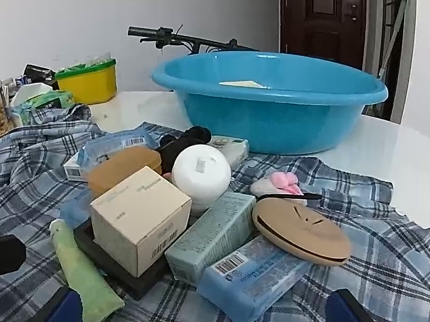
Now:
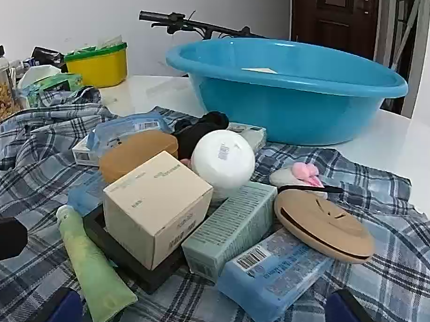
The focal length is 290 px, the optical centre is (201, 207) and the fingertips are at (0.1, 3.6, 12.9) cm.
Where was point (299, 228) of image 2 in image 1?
[275, 234]
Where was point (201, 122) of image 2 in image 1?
[183, 137]
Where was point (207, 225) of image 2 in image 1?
[189, 234]
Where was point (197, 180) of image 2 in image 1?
[177, 192]
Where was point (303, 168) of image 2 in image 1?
[282, 177]
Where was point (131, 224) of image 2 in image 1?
[116, 235]
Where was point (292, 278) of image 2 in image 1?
[268, 281]
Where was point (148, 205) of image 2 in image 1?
[131, 217]
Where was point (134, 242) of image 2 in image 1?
[120, 252]
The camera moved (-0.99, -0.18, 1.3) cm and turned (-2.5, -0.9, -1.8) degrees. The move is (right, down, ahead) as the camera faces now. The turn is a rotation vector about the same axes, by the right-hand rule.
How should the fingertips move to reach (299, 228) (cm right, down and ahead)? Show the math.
Same point in image 1: (275, 234)
Lens distortion: too large to triangulate
Depth ≈ 17.0 cm
Right of the camera ≈ 6.0 cm
Down from the camera ≈ 1.3 cm
From the fingertips = (right, down, depth) - fingertips = (6.0, 1.3, 17.0) - (0.1, 3.6, 12.9) = (5.9, -2.3, 4.1) cm
Between the fingers? no
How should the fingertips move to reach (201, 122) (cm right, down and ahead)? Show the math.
Same point in image 1: (183, 137)
Lens distortion: small
Without the rotation = (183, 137) rotated by (2.5, 0.9, 1.8) degrees = (190, 123)
Disparity in x = 190 - 201 = -11 px
Pixels from centre = 190 - 201 = -11 px
Depth = (focal length · move right - pixels from centre · move ahead) / disparity = (290 · (-0.99) - (-11) · 1.3) / (-11) = (-287.1 - (-14.3)) / (-11) = -272.8 / (-11) = 24.8 cm
Right of the camera ≈ 0.0 cm
Down from the camera ≈ -7.5 cm
From the fingertips = (right, down, depth) - fingertips = (0.0, -7.5, 24.8) - (0.1, 3.6, 12.9) = (-0.1, -11.1, 11.9) cm
Between the fingers? no
